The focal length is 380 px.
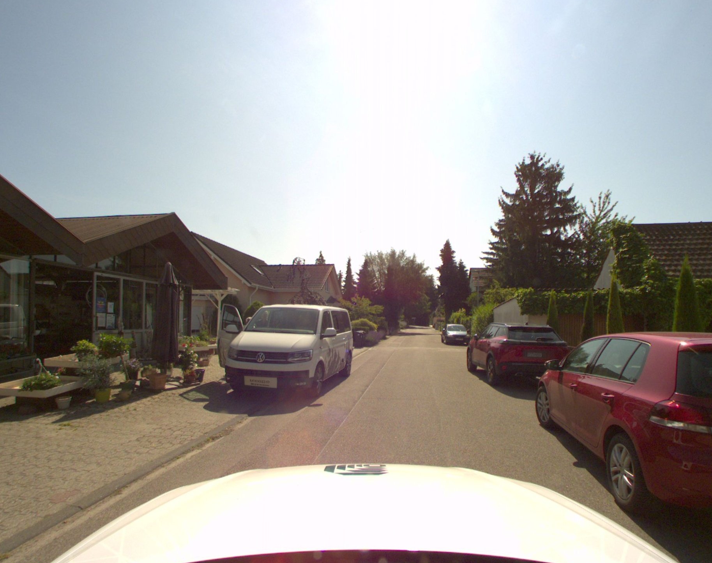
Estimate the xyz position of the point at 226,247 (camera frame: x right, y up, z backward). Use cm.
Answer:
(-1106, 277, -3249)

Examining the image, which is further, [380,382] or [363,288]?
[363,288]

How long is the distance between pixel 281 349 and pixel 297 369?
52 centimetres

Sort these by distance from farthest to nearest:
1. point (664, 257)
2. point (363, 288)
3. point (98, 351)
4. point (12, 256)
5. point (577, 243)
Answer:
point (363, 288), point (577, 243), point (664, 257), point (12, 256), point (98, 351)

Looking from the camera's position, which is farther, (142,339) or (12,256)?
(142,339)

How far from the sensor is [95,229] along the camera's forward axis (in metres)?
10.1

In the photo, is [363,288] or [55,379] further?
[363,288]

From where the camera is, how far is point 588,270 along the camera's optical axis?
35.8 meters

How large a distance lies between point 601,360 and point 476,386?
15.8ft

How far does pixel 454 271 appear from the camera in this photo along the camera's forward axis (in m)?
53.5

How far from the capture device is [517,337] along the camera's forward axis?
28.7ft

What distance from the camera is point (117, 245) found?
9.66m

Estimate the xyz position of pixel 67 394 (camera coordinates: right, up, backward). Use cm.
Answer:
(-488, -189, -614)

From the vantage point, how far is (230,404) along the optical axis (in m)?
6.45

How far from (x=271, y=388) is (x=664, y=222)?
1677 cm

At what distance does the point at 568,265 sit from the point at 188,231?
3620 centimetres

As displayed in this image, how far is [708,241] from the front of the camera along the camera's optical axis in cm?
1445

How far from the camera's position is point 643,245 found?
47.3 feet

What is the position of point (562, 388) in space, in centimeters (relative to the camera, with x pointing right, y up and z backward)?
(252, -130, -455)

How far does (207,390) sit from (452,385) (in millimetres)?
5375

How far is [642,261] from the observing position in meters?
14.0

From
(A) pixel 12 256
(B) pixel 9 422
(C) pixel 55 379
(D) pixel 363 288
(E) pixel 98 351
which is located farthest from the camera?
(D) pixel 363 288

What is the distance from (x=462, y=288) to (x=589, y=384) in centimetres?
4806
